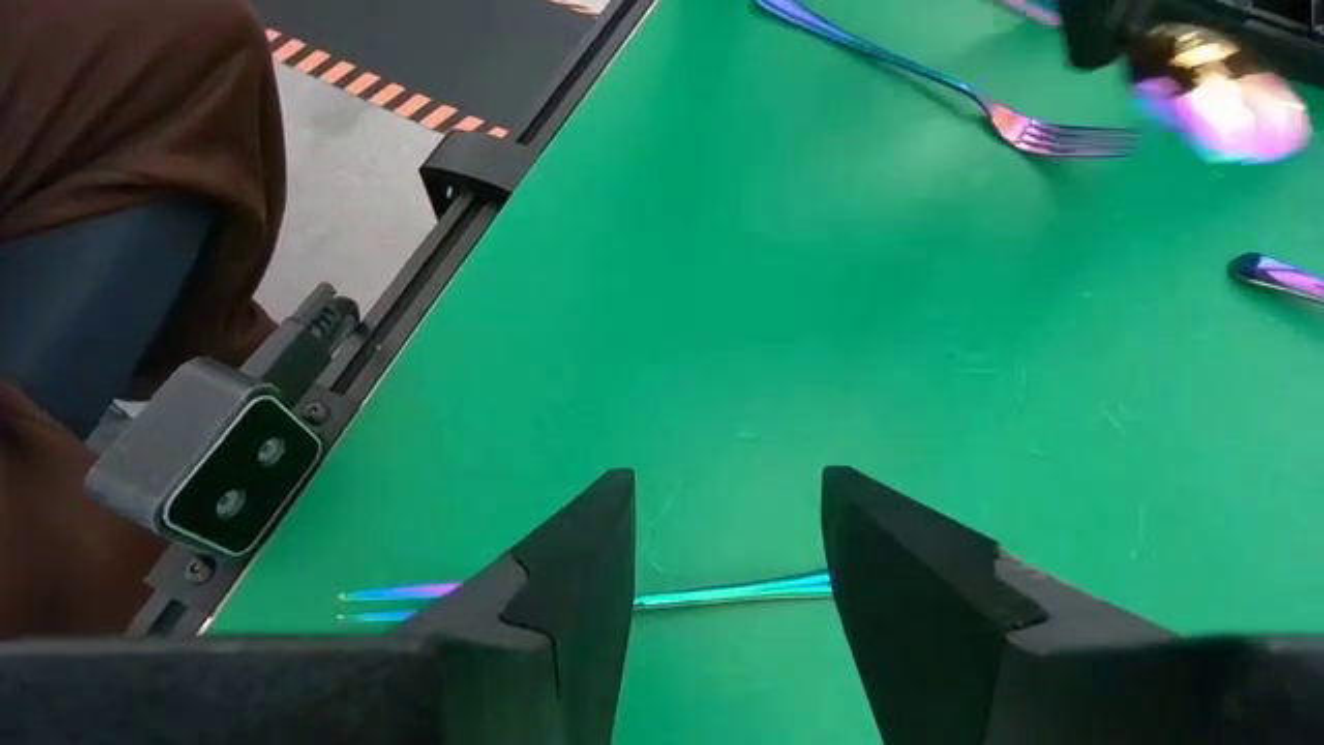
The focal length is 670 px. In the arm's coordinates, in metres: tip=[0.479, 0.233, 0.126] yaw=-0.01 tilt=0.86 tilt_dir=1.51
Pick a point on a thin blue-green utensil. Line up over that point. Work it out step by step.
Thin blue-green utensil: at (725, 594)
Spot straight below the gripper: (676, 615)
Gap right in the image ≈ 0.016 m
Gap up in the image ≈ 0.006 m
Image right, in the arm's axes = (cos(yaw), sin(yaw)) = (cos(-0.01), sin(-0.01)) = (1.000, -0.010)
Image up, in the arm's axes = (-sin(yaw), cos(yaw)) = (0.010, 1.000)
Move = gap right × image right + gap up × image up = 0.016 × (1.000, -0.010) + 0.006 × (0.010, 1.000) = (0.016, 0.006) m
New position = tip + move = (0.479, 0.233) + (0.016, 0.006) = (0.495, 0.239) m
Length of the move = √(0.016² + 0.006²) = 0.017 m
Lined up before moving (within 0.02 m)? 0.017 < 0.02, so yes
